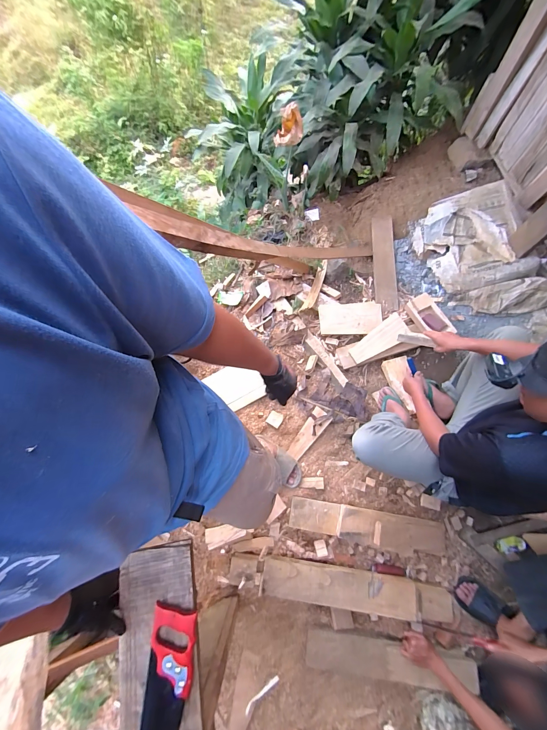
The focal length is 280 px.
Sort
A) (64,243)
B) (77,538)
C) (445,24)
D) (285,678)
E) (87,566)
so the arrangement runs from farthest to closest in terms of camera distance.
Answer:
(445,24) > (285,678) > (87,566) > (77,538) > (64,243)

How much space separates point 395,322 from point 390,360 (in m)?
0.204

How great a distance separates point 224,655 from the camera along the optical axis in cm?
73.4

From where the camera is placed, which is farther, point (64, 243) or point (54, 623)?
point (54, 623)

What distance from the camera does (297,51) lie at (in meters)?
1.811

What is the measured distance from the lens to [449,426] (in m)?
1.073

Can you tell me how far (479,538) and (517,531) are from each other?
160mm

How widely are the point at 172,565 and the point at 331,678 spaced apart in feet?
3.065

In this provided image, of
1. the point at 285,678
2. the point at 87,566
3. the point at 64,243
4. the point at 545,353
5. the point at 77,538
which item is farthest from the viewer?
the point at 285,678

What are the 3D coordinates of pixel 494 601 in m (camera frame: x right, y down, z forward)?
(0.872, 0.932, 1.085)

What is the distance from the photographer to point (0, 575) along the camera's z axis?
0.180 metres

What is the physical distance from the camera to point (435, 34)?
1.569 m

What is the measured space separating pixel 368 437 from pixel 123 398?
0.893 meters

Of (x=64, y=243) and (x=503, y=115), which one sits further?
(x=503, y=115)

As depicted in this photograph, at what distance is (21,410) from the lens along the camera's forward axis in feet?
0.470

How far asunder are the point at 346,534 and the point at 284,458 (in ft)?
1.252

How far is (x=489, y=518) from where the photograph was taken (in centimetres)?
117.6

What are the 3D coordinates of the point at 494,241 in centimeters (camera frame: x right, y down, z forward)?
(112.4, -62.9, 140.1)

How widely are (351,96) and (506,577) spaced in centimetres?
247.2

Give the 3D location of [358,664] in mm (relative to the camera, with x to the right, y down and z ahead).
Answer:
(313, 1099, 1010)

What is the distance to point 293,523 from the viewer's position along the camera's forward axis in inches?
45.35

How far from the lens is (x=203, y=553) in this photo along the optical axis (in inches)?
46.77

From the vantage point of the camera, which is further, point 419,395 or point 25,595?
point 419,395
